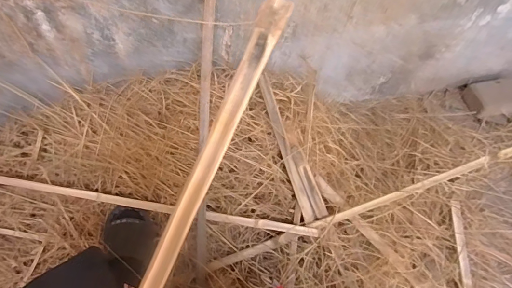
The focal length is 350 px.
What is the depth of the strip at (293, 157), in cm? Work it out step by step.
Opposite edges: (265, 74), (317, 220)
True span: about 39.8 cm
Apparent span = sqrt((317 - 265)^2 + (220 - 74)^2) = 155 px
Depth = focal length * true span / apparent span = 350 * 39.8 / 155 = 89.9 cm
